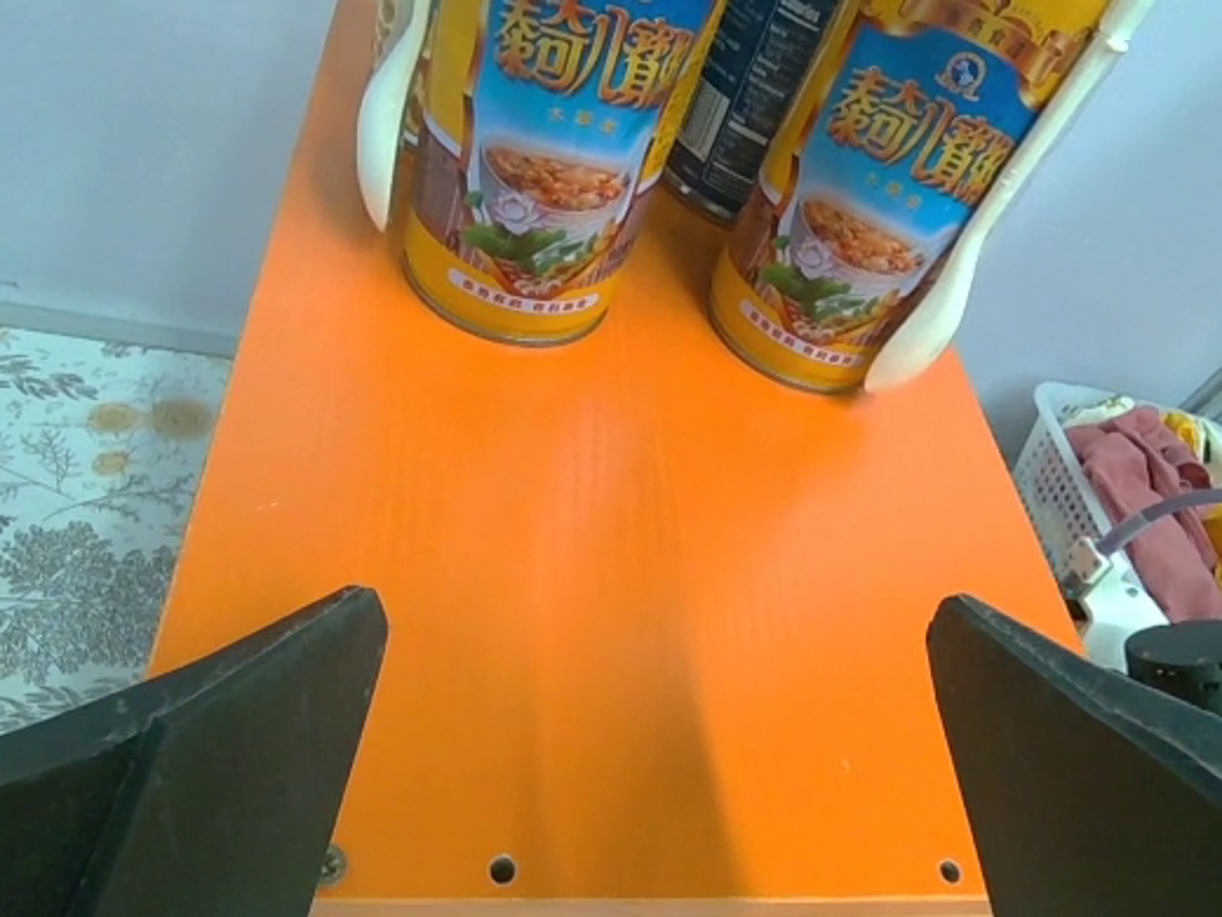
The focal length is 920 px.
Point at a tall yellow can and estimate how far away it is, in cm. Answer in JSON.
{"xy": [962, 24], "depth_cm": 20.9}
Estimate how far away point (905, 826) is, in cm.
20.7
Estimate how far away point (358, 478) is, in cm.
21.4
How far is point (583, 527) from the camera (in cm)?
22.9
